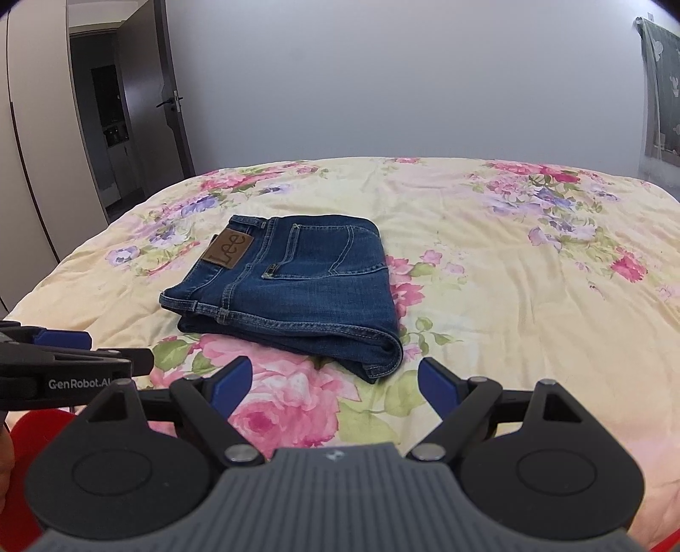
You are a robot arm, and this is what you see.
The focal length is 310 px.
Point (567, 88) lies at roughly 48.5 in from the camera.
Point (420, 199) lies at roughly 23.6 in from the camera.
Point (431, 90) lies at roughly 61.2 in from the camera.
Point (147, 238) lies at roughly 24.0 in from the camera.
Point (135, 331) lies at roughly 13.8 in from the camera.
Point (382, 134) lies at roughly 71.3 in from the camera.
